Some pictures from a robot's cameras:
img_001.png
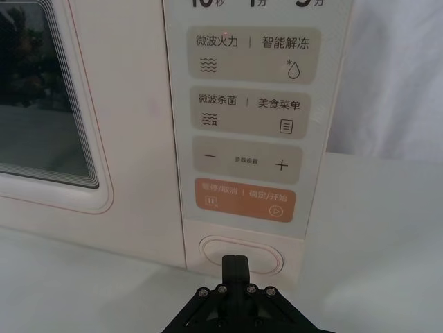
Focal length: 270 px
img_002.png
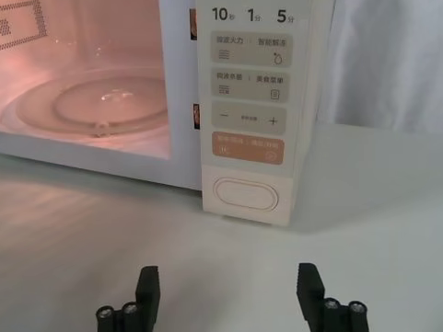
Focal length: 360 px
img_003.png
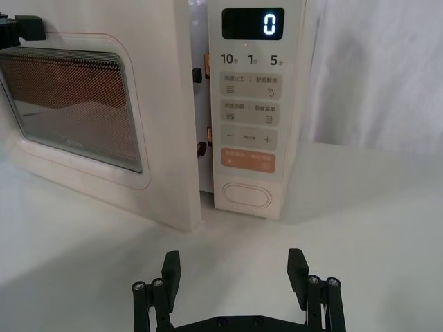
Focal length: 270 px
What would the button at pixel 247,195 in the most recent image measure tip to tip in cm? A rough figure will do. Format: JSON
{"estimate_cm": 6}
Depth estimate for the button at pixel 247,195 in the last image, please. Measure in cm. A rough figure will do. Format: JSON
{"estimate_cm": 31}
